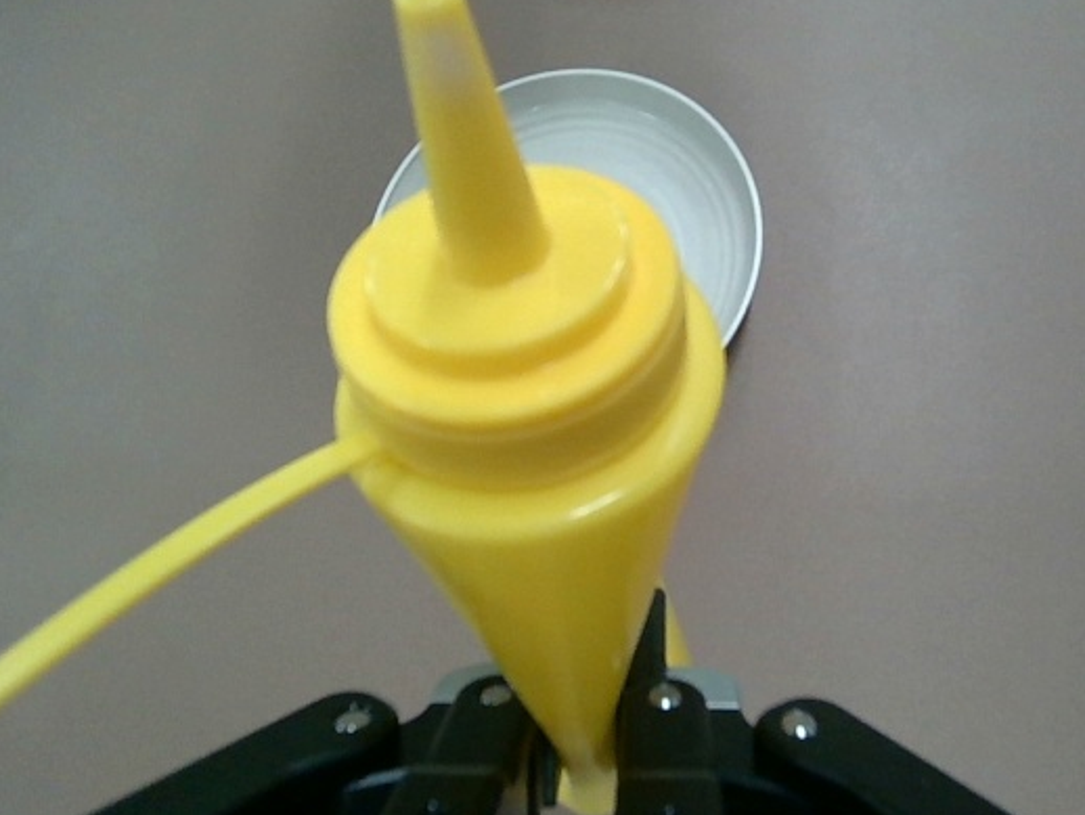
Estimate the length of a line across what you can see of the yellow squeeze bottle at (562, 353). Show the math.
Physical size ≈ 4.2 cm
Opposite edges: (362, 487), (681, 274)
Size in pixels = sqrt((681 - 362)^2 + (487 - 274)^2) = 384 px
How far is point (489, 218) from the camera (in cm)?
7.9
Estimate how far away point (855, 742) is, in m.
0.11
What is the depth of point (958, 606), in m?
0.34
